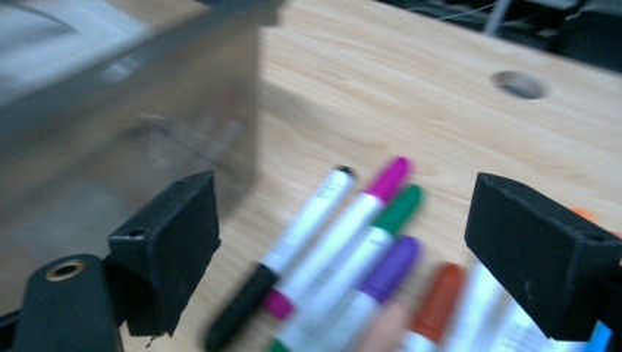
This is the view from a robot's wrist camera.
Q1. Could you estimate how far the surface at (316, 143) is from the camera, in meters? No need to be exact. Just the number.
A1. 0.25

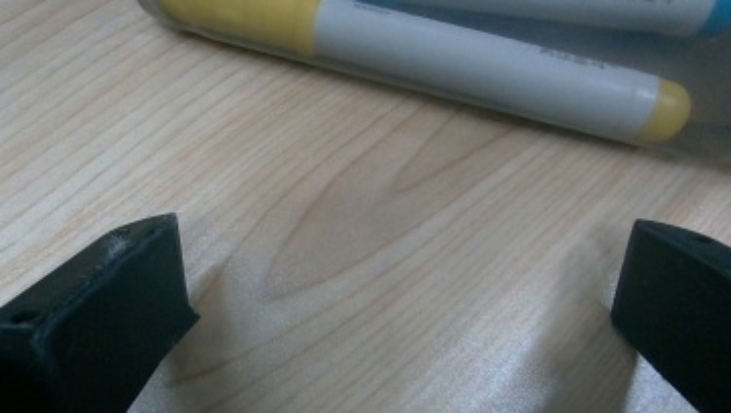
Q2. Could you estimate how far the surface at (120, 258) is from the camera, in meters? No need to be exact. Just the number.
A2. 0.07

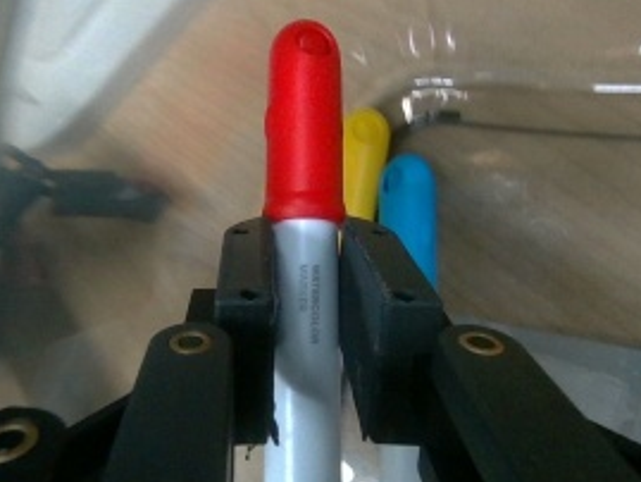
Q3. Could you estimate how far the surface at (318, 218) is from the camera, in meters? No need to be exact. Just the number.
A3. 0.11

